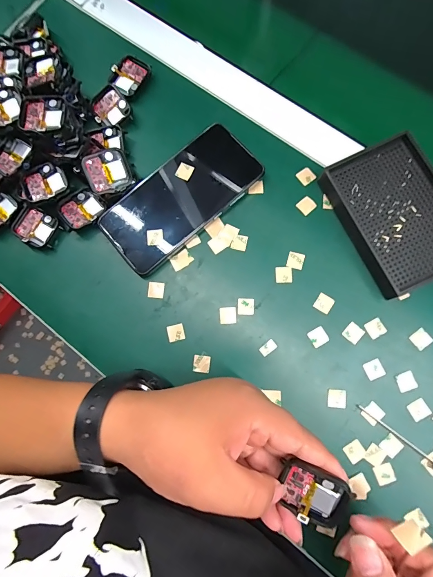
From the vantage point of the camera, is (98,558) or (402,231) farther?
(402,231)

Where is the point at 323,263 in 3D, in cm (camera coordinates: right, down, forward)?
(10.4, -2.4, 31.1)

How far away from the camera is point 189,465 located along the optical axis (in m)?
0.177

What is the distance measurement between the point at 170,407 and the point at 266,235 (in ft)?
0.622

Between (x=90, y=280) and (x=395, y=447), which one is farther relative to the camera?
(x=90, y=280)

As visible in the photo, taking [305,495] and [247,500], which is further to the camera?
[305,495]

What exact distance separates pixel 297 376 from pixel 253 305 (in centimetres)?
7.7

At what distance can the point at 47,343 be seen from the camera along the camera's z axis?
105.0 cm

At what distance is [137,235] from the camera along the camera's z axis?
0.315 m

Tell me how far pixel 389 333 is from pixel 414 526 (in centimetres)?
15.5

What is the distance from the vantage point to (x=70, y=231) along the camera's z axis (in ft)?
1.069

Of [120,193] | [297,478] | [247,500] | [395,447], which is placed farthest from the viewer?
[120,193]

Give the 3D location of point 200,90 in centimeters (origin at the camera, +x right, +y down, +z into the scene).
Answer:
(-1.8, -21.5, 34.8)

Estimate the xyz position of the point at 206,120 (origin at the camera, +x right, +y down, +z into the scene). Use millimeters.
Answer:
(-11, -181, 344)

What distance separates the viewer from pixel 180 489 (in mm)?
174

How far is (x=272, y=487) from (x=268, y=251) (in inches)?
7.83

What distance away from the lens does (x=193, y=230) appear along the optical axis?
317mm

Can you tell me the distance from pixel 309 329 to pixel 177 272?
0.453ft

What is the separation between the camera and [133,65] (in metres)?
0.352

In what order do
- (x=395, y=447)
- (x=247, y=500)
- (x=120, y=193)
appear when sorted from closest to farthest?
(x=247, y=500) < (x=395, y=447) < (x=120, y=193)

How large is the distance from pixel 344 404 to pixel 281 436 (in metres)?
0.117

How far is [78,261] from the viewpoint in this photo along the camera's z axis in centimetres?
33.0

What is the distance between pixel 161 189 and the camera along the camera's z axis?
31.9cm
